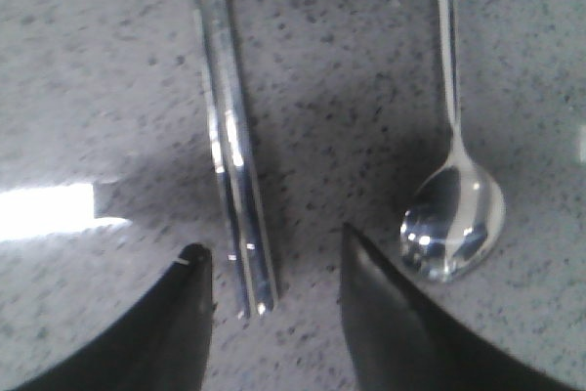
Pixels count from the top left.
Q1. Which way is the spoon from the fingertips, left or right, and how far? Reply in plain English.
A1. My estimate is 6.0 centimeters to the right.

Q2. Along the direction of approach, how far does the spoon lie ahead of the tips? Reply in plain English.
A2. Approx. 5.1 centimeters.

